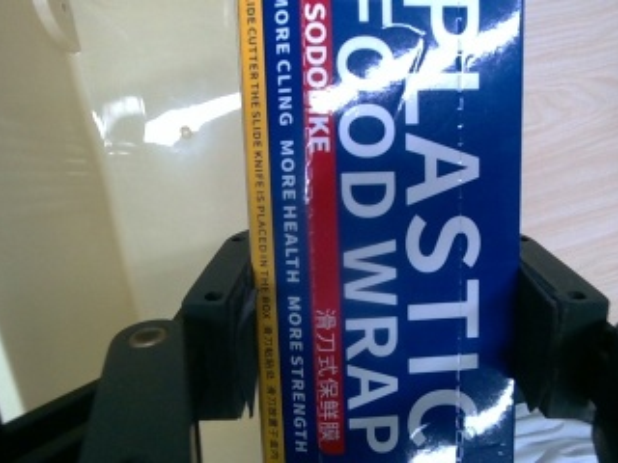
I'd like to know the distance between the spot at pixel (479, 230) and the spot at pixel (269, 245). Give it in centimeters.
4.2 cm.

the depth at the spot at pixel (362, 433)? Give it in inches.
3.4 in.

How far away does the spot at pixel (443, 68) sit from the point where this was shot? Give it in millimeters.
78 mm.

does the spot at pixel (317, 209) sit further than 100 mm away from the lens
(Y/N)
N.

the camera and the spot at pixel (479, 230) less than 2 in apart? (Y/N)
N.

